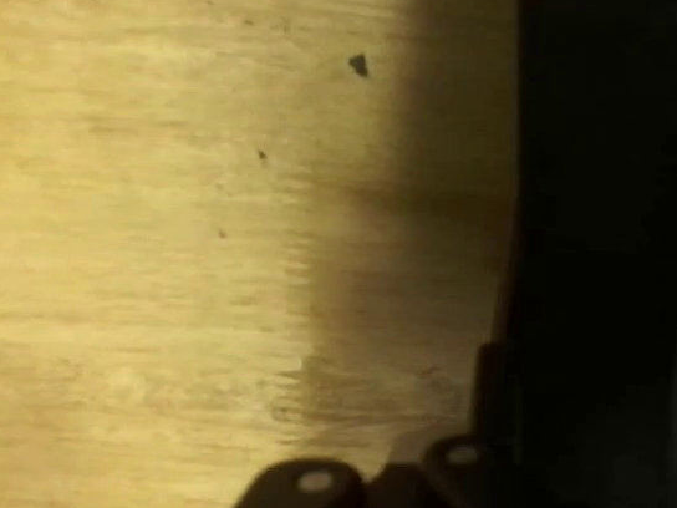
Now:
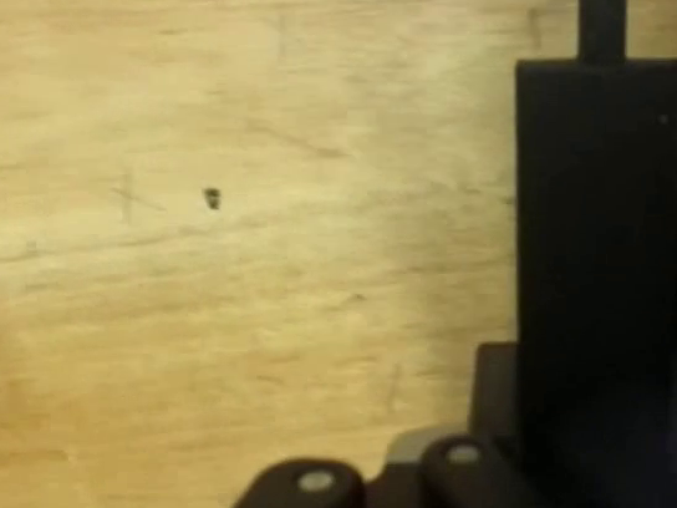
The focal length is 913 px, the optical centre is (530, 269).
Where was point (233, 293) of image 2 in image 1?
out of view
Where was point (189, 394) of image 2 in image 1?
out of view
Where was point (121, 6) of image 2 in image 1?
out of view
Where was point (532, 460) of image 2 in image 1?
on the gripper
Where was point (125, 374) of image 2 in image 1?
out of view
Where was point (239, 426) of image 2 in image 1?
out of view
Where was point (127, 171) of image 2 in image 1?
out of view
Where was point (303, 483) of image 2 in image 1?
on the gripper
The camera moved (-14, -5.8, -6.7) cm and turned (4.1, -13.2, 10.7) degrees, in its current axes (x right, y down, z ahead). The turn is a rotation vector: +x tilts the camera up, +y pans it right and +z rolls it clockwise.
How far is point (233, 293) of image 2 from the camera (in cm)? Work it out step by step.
Match in image 1: out of view, so can't triangulate
Depth ≈ 25.8 cm
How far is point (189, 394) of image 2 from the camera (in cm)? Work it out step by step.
Match in image 1: out of view, so can't triangulate
Depth ≈ 27.1 cm
